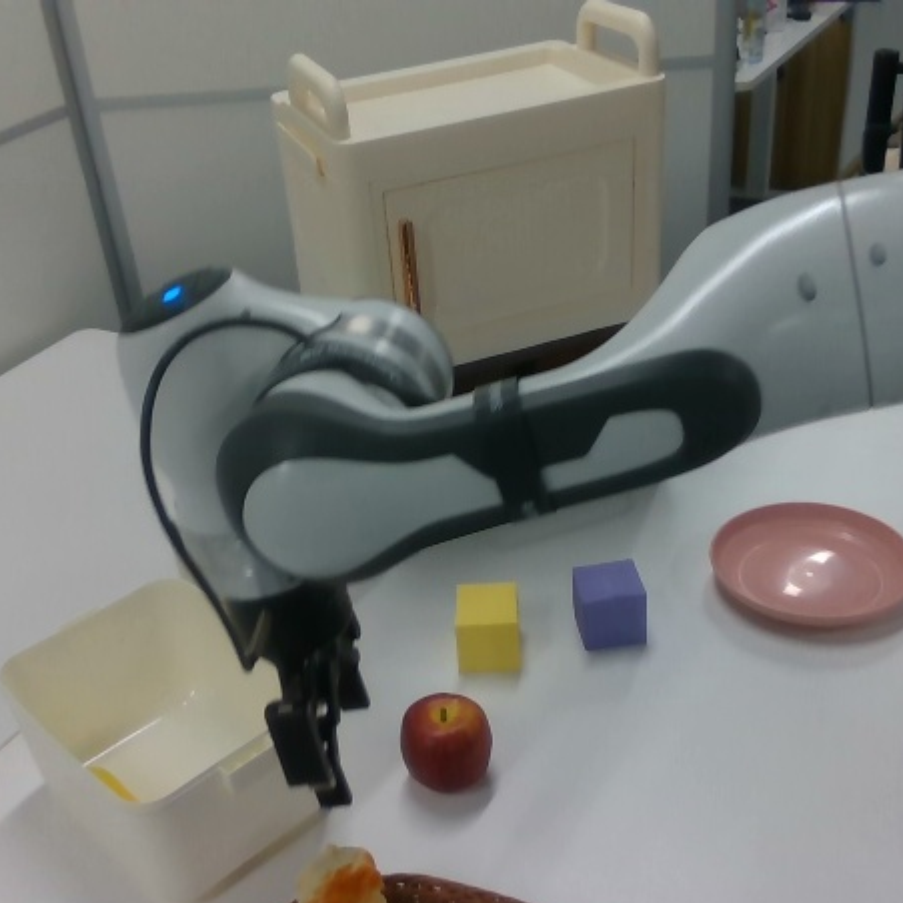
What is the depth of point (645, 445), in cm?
55.2
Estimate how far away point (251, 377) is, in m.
0.657
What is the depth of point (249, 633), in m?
0.744
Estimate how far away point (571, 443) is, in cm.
55.1
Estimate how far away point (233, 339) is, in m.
0.645
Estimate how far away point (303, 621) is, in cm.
73.6
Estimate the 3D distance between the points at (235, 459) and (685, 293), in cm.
22.4
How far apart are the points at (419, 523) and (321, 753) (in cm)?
23.6
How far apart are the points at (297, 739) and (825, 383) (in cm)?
37.6
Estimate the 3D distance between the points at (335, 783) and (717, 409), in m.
0.378
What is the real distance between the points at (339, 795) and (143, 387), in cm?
30.2
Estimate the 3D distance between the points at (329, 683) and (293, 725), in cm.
4.7
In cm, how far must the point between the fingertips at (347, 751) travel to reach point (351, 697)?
4.5
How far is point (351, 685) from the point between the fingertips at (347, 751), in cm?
4.8
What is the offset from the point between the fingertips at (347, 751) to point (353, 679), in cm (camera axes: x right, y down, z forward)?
0.3, -4.6, 2.2
